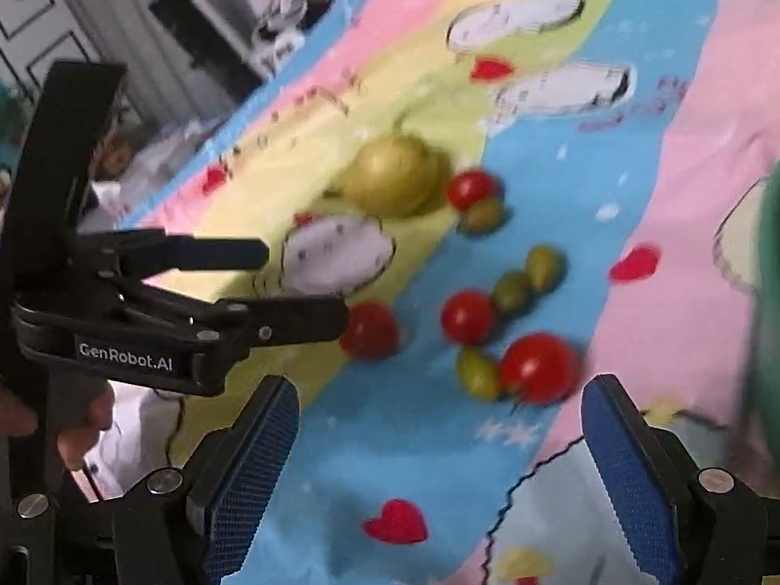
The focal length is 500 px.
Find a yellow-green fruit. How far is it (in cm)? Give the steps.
Pixel: (475, 367)
Edges: (473, 348), (482, 400)
Span in pixels = sqrt((482 - 473)^2 + (400 - 348)^2) = 53 px
True span ≈ 2.5 cm
Depth = focal length * true span / span in pixels = 500 * 2.5 / 53 = 23.6 cm
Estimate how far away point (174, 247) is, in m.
0.225
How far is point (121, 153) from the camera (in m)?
1.999
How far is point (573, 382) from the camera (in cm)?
20.6
